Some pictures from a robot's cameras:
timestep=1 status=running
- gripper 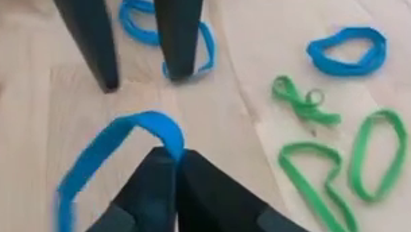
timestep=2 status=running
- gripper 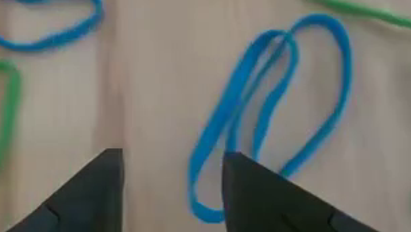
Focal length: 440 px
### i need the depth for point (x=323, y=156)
That's 0.174 meters.

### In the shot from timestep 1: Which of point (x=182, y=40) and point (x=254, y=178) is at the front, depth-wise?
Point (x=182, y=40) is in front.

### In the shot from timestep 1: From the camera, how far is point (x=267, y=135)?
Looks like 0.304 meters.

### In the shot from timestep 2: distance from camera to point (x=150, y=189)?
0.169 meters.

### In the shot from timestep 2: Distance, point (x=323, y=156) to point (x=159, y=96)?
Straight line: 0.066 meters.

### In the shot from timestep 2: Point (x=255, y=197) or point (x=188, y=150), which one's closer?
Point (x=255, y=197).

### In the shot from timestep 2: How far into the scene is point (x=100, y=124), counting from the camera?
Its depth is about 0.173 meters.

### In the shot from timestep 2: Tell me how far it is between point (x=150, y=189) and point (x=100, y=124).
My estimate is 0.033 meters.

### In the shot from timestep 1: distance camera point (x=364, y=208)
Estimated at 0.273 meters.

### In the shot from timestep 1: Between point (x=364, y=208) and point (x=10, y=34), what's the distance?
Close to 0.297 meters.

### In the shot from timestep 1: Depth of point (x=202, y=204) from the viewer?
That's 0.079 meters.

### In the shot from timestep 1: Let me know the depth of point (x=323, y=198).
About 0.274 meters from the camera.

